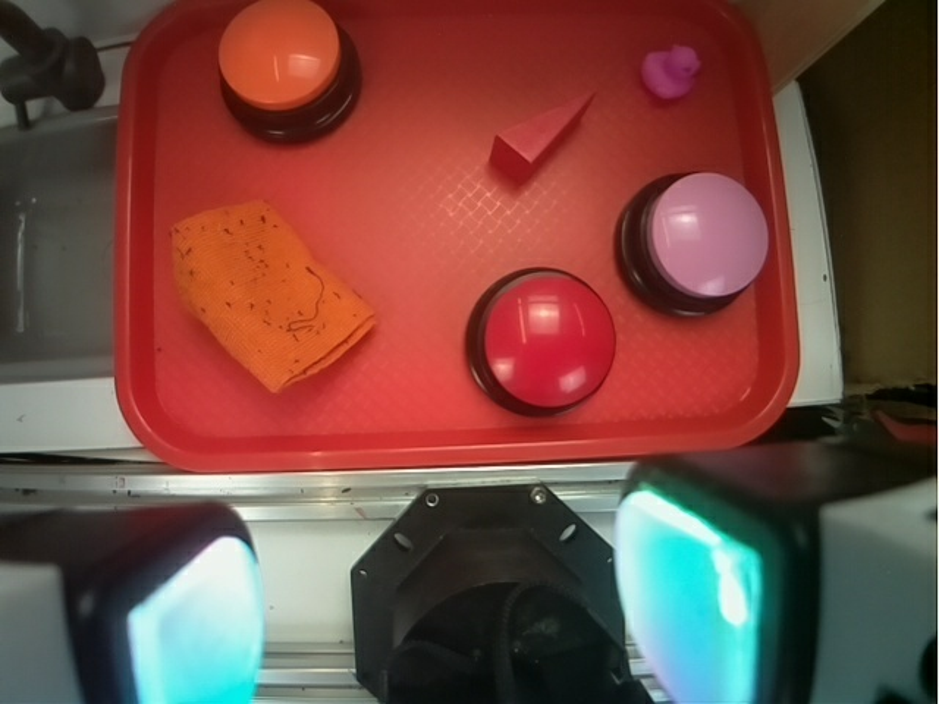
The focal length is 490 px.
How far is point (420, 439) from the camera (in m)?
0.274
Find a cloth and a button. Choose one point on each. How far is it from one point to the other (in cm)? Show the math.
Cloth: pixel (264, 295), depth: about 24.5 cm
Button: pixel (285, 63), depth: about 25.5 cm
Offset across the image: about 12.9 cm
Depth offset = 25.5 - 24.5 = 1.0 cm
Distance = sqrt(offset across the image^2 + depth offset^2) = sqrt(12.9^2 + 1.0^2) = 12.9 cm
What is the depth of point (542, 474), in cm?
27.4
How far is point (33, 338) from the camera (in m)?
0.285
